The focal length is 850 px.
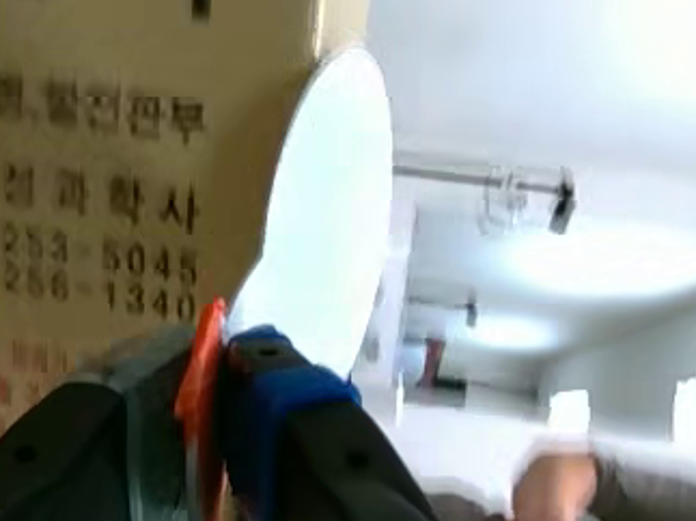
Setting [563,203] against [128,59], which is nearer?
[128,59]

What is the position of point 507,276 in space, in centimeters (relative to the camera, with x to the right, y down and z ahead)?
(50.0, 5.5, 271.0)

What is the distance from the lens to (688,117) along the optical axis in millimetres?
2238

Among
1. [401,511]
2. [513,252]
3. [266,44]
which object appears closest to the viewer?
[401,511]

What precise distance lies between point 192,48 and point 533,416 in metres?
2.536

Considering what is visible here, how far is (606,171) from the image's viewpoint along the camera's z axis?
2.590 meters

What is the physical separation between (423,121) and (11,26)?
94.49 inches

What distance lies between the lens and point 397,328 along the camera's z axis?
2511 millimetres

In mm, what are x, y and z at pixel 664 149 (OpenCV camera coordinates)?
(880, -306, 2435)

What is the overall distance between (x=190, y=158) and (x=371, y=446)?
0.079m

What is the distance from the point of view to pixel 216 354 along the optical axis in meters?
0.104

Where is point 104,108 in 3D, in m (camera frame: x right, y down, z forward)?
(-0.042, -0.026, 0.146)

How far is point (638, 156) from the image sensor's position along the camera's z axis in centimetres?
249.3

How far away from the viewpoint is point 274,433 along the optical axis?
0.087 m

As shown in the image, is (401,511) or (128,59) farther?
(128,59)

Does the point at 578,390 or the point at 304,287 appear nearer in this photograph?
the point at 304,287

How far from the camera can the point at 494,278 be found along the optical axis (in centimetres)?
271.5

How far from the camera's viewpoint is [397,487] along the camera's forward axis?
3.07 inches

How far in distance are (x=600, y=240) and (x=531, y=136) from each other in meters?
0.376

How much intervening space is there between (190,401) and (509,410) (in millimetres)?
2562

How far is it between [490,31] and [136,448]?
2.007 meters

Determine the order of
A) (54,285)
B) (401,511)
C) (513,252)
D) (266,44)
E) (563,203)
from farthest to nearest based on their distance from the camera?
(513,252)
(563,203)
(54,285)
(266,44)
(401,511)

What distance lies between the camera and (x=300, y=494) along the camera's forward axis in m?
0.083
